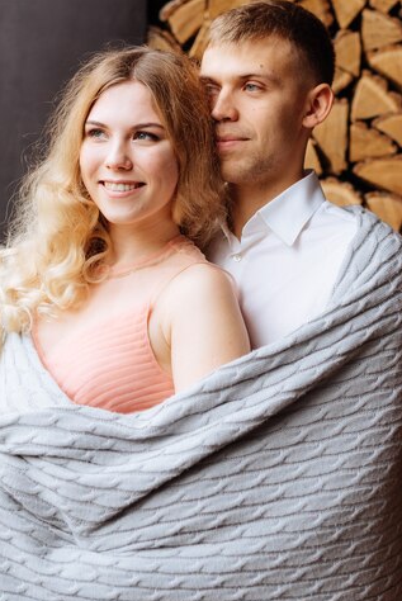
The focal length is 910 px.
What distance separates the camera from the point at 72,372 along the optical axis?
1.56 metres

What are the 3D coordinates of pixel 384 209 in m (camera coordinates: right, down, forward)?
(0.51, -0.25, 2.51)

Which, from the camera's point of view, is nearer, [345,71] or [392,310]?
[392,310]

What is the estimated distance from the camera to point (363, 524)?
1498mm

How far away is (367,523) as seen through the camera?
1503 millimetres

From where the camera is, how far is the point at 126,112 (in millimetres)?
1580

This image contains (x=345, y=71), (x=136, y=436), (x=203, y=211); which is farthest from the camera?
(x=345, y=71)

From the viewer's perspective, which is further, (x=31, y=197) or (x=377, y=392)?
(x=31, y=197)

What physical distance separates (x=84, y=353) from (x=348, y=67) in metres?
1.32

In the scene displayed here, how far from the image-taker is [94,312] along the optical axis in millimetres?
1628

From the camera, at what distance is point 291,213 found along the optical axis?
180cm

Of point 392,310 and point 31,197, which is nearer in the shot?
point 392,310

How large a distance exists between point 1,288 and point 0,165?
716 millimetres

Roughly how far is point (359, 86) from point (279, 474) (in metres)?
1.38

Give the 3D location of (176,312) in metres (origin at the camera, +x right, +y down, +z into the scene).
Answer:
(-0.04, 0.02, 1.51)

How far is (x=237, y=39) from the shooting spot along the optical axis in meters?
1.82

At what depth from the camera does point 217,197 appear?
67.4 inches

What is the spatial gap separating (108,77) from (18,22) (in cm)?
88

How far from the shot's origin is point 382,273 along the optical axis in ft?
5.08

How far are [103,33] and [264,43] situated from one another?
710 mm

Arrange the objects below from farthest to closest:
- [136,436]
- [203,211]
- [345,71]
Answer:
1. [345,71]
2. [203,211]
3. [136,436]

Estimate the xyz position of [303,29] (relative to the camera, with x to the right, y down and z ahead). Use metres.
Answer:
(0.21, -0.56, 1.88)

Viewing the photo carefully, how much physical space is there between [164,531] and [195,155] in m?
0.68
